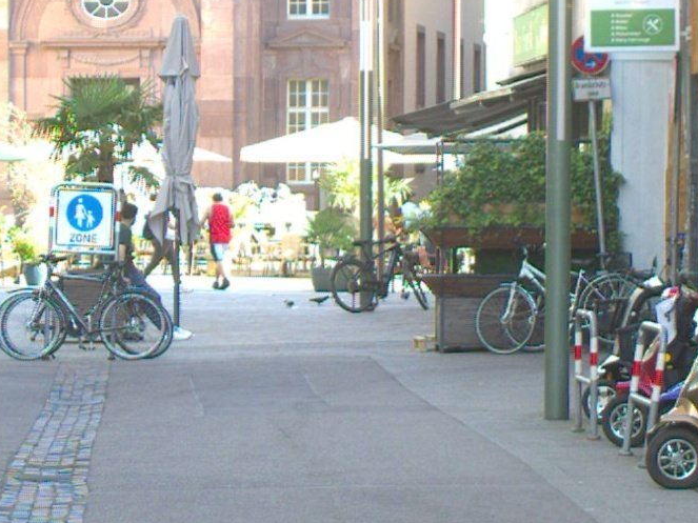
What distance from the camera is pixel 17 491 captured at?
67.4 ft

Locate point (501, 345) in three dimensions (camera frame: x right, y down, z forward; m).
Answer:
(1.58, 0.87, 37.69)

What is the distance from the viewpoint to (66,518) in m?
19.2

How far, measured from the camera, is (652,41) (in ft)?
103

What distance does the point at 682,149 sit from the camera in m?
37.2

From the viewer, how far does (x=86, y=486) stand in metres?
21.0

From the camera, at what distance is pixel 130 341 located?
36.8 m

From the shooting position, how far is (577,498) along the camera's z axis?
65.0 feet

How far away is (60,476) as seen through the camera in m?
21.6

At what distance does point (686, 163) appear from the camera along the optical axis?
37.2m
